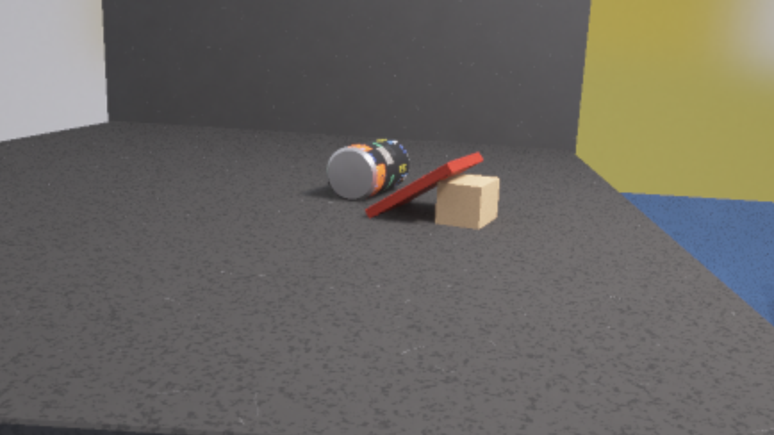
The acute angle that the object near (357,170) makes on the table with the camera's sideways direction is 69 deg.
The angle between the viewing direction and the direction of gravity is 78 deg.
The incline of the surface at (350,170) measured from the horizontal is 90 deg.
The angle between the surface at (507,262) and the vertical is 90 deg.
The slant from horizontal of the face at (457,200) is 90 deg.
